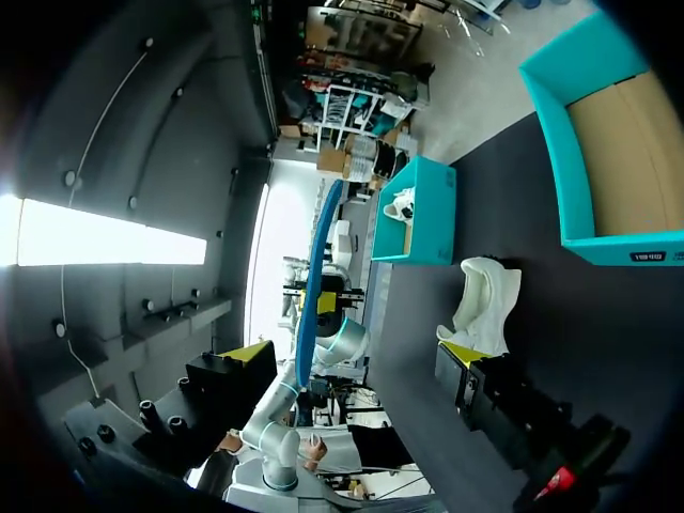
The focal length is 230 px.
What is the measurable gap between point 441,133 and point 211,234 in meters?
4.465

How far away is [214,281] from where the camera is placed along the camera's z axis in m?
4.302

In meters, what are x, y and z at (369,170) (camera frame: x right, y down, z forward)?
(0.163, -1.229, 2.798)

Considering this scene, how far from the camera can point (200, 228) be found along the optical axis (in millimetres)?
3437

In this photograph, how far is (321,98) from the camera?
2.803 meters

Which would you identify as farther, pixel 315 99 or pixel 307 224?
pixel 307 224

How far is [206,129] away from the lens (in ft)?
8.773

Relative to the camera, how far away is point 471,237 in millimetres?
518

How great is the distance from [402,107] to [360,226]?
2234mm

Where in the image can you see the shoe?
[486,305]

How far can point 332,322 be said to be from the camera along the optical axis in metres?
0.386

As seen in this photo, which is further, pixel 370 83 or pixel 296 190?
pixel 296 190

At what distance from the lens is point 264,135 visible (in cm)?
408.2

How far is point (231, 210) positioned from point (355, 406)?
4.909 m

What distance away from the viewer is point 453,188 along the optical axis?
1.964 feet

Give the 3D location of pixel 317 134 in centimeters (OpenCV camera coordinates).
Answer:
(-80.1, -265.4, 402.8)

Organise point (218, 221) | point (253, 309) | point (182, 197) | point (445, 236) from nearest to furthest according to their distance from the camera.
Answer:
point (445, 236) < point (182, 197) < point (218, 221) < point (253, 309)

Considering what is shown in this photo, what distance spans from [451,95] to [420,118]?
888 millimetres
